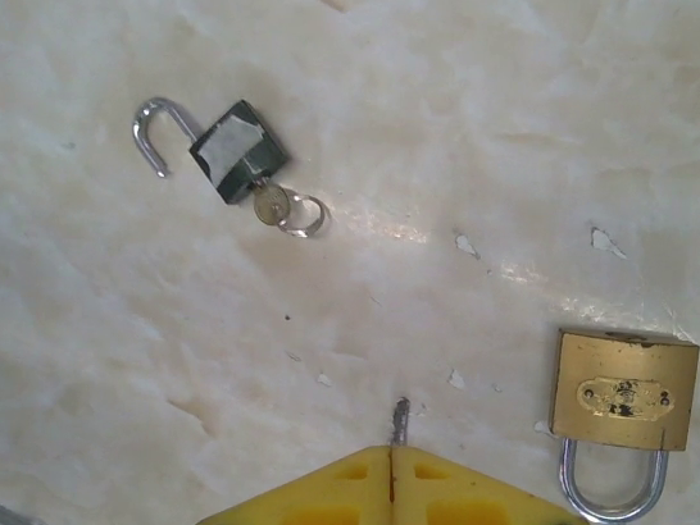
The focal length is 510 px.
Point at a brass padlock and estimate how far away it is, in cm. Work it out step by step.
Position in the image: (625, 386)
Edge pixels: (550, 419), (686, 436)
Size in pixels = sqrt((686 - 550)^2 + (436 - 419)^2) = 137 px
True size ≈ 4.8 cm
Depth = focal length * true size / size in pixels = 510 * 4.8 / 137 = 17.9 cm
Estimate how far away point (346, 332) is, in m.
0.210
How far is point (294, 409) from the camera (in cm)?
21.6
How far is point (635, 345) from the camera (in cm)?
17.9
